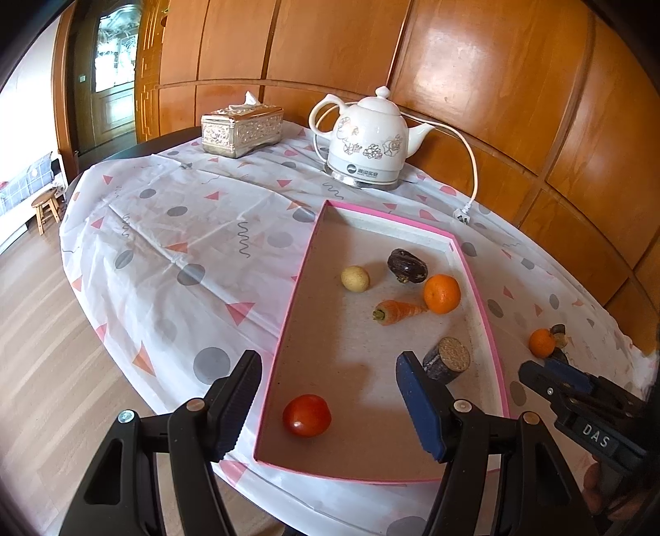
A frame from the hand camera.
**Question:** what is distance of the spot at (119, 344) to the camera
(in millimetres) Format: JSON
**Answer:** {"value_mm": 180}

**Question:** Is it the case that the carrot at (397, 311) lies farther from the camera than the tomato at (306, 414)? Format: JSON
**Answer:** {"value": true}

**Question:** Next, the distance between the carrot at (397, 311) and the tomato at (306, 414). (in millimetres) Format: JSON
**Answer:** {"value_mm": 120}

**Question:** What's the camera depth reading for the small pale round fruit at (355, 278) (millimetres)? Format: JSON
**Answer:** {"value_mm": 233}

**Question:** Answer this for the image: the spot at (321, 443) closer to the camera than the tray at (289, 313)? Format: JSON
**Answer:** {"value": true}

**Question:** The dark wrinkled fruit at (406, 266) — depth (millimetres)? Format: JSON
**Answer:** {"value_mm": 247}

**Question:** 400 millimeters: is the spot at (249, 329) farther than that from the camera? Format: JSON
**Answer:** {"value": false}

